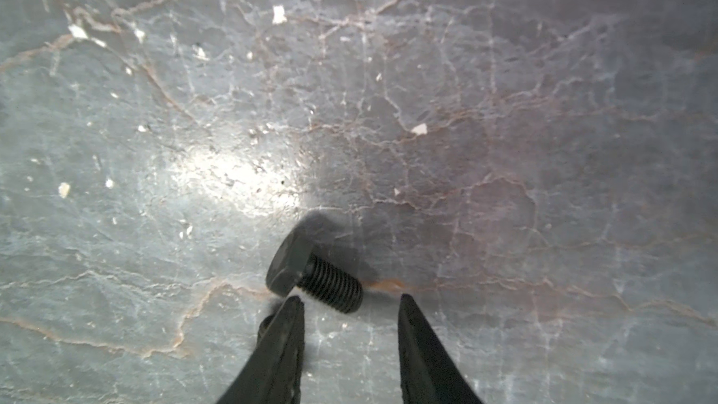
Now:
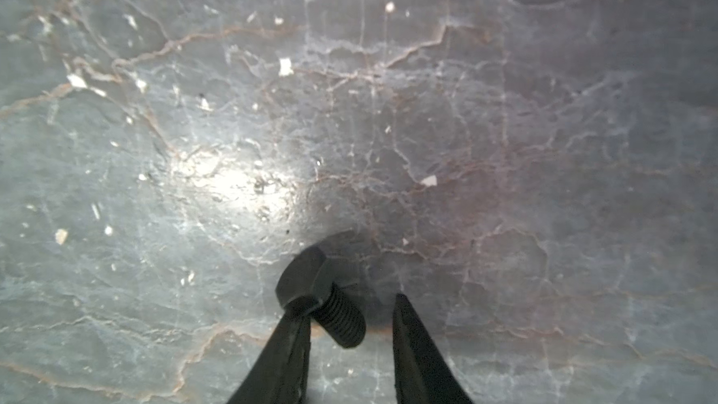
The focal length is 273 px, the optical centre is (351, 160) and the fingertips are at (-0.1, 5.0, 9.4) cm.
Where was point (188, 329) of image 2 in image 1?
[187, 283]
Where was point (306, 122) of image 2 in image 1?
[299, 71]
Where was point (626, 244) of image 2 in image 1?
[613, 193]
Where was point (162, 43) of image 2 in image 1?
out of view
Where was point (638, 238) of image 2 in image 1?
[625, 186]
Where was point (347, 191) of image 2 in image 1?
[340, 140]
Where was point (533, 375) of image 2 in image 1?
[523, 328]
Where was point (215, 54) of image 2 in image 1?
[210, 2]
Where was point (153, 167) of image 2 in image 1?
[152, 118]
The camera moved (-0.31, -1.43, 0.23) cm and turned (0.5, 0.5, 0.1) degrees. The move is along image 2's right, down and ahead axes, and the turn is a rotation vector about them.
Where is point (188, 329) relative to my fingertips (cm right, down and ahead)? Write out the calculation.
In image 1: (187, 283)
Lens distortion: small
Without the rotation = (187, 283) rotated by (-0.5, -0.5, -0.1) degrees = (183, 287)
Disparity in y = 287 - 329 = -42 px
Pixels from centre = 287 - 160 = 127 px
Depth = (focal length * move down - pixels from centre * move ahead) / disparity = (273 * (-1.43) - 127 * 0.23) / (-42) = (-390.39 - 29.21) / (-42) = -419.6 / (-42) = 10.0 cm
Right of the camera: about -5.9 cm
Down from the camera: about 5.8 cm
Offset = (right, down, depth) - fingertips = (-5.9, 5.8, 10.0) - (-0.1, 5.0, 9.4) = (-5.8, 0.8, 0.6) cm
If I closed now, would that point be between the fingertips? no
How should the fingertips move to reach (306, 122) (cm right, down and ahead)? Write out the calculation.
In image 1: (299, 71)
Lens distortion: small
Without the rotation = (299, 71) rotated by (-0.5, -0.5, -0.1) degrees = (297, 74)
Disparity in y = 74 - 122 = -48 px
Pixels from centre = 74 - 160 = -86 px
Depth = (focal length * move down - pixels from centre * move ahead) / disparity = (273 * (-1.43) - (-86) * 0.23) / (-48) = (-390.39 - (-19.78)) / (-48) = -370.61 / (-48) = 7.7 cm
Right of the camera = (x - centre x) * depth / focal length = (306 - 351) * 7.7 / 273 = -1.3 cm
Down from the camera = (y - centre y) * depth / focal length = (122 - 160) * 7.7 / 273 = -1.1 cm
Offset = (right, down, depth) - fingertips = (-1.3, -1.1, 7.7) - (-0.1, 5.0, 9.4) = (-1.2, -6.1, -1.7) cm
If I closed now, would that point be between the fingertips? no
